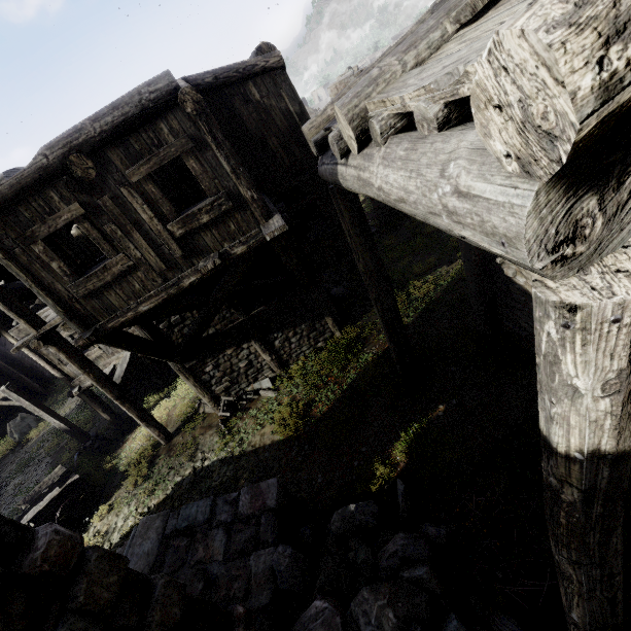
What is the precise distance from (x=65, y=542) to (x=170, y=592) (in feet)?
3.92

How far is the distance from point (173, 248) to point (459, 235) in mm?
6364

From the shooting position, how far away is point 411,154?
6.80 ft

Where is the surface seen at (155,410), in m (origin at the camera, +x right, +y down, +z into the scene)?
(-6.70, 3.98, 14.02)

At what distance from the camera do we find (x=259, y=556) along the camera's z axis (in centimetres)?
557

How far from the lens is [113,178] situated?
6.15 meters

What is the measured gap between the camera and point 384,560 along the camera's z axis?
4662 millimetres

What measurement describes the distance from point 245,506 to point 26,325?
24.9 feet

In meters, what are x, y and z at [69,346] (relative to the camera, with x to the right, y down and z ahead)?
(-7.02, 0.87, 9.56)

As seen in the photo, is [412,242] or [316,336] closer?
[316,336]

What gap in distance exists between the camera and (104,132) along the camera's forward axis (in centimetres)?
575

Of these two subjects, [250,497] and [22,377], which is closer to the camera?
[250,497]

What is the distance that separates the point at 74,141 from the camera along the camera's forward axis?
5.72 m

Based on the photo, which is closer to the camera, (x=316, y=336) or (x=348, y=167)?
(x=348, y=167)

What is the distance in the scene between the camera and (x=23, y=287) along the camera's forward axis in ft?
30.1

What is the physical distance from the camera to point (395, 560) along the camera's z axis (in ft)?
15.1

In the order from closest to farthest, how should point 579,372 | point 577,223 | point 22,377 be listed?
point 577,223 < point 579,372 < point 22,377

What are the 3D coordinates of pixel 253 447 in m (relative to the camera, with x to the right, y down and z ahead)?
(-1.71, 3.66, 9.23)

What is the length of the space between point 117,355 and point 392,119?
1324 centimetres

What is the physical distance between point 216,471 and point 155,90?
898 centimetres

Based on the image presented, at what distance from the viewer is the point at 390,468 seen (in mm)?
6405

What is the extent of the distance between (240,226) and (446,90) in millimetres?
5921

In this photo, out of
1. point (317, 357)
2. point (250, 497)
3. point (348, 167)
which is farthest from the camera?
point (317, 357)
